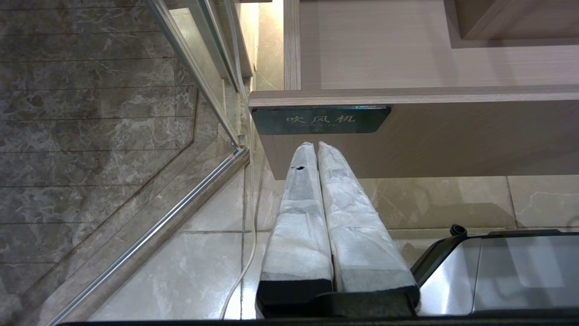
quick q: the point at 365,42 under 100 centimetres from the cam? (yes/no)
yes
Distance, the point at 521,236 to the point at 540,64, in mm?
Best guess: 244 millimetres.
